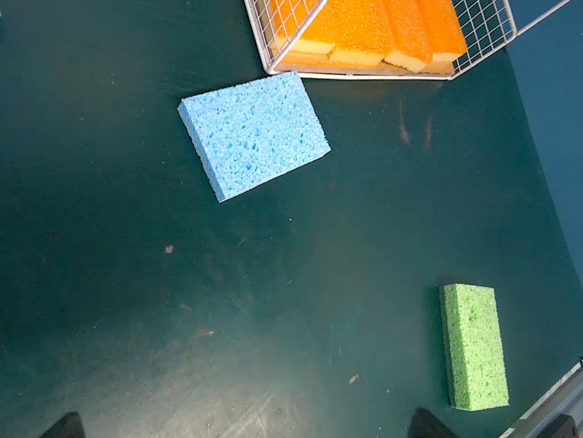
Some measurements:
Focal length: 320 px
**Question:** Compared with the light blue sponge at [254, 127], does the green sponge at [478, 388] have more room between it and the photo's bottom edge?
Options: no | yes
**Answer:** no

**Question:** To find the green sponge at [478, 388] in the image after spotting the light blue sponge at [254, 127], should I look right or left?
Options: right | left
**Answer:** right

**Question:** To push the light blue sponge at [254, 127] closer to the green sponge at [478, 388], which way in the camera image should the gripper shove it, left or right?
Options: right | left
**Answer:** right

